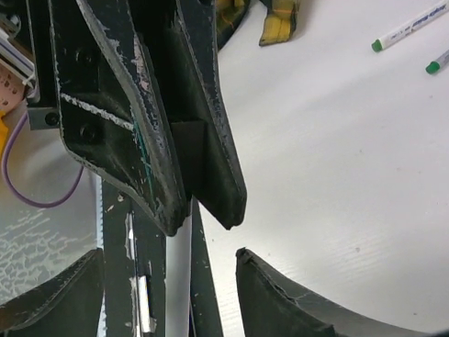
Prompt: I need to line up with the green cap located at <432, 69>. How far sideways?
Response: Right: 26.1 centimeters

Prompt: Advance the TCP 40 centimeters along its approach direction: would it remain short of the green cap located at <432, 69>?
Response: No

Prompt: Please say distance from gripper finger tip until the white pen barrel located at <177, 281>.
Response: 2.1 centimeters

